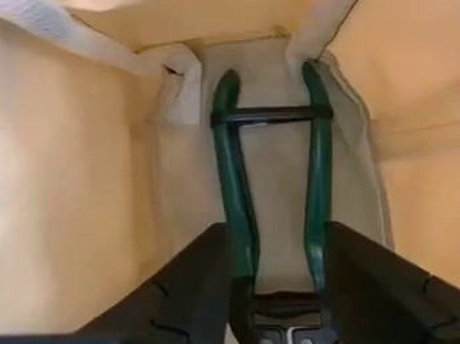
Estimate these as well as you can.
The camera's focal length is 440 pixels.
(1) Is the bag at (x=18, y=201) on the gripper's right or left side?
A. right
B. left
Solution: B
